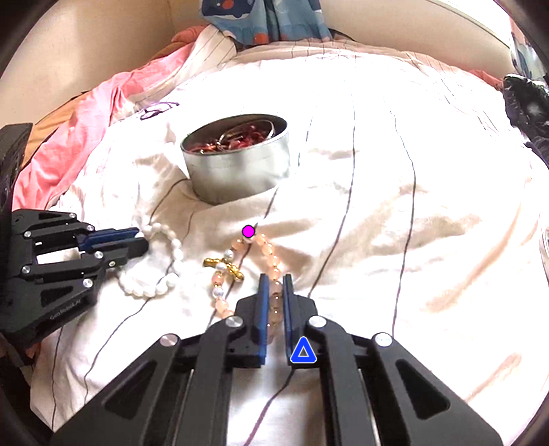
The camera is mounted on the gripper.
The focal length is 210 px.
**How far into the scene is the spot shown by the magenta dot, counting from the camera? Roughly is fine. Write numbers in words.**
Fourteen centimetres.

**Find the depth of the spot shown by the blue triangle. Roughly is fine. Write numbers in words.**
Seven centimetres.

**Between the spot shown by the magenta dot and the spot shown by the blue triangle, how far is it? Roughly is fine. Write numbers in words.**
Nine centimetres.

